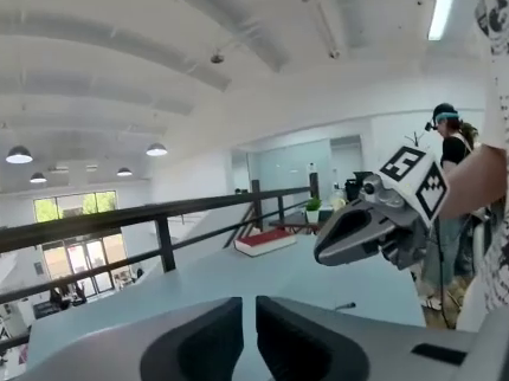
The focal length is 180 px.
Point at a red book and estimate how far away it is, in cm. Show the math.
Position in the image: (270, 240)
Edge pixels: (238, 250), (293, 234)
Span in the image = √((293 - 238)² + (250 - 234)²) = 57 px
True span ≈ 29.7 cm
Depth = focal length × true span / span in the image = 180 × 29.7 / 57 = 93.8 cm
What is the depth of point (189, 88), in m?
3.97
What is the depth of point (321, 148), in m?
5.08
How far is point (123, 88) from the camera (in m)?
3.24
